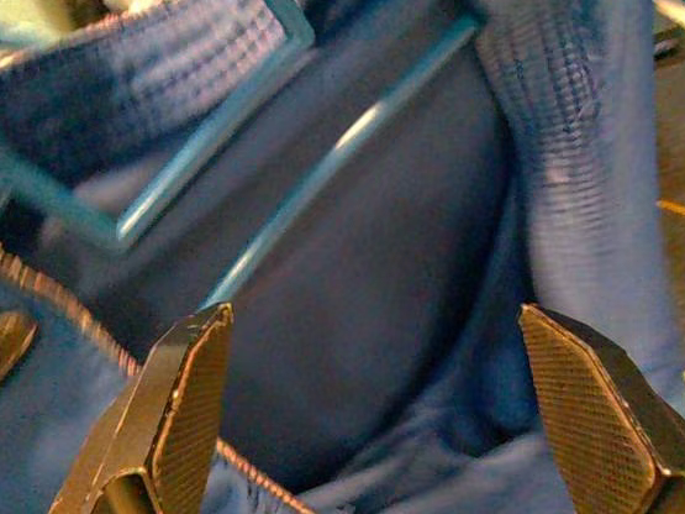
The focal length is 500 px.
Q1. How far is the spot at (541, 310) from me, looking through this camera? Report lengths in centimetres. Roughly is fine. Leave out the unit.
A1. 11

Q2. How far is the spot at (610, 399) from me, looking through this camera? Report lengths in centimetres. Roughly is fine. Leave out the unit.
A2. 8

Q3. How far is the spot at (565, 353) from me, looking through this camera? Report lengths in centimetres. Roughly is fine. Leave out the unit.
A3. 9

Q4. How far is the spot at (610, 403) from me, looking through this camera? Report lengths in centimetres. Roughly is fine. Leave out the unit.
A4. 8

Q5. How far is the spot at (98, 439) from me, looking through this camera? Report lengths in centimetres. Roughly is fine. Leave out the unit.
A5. 7

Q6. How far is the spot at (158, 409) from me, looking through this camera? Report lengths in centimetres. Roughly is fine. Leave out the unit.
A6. 8

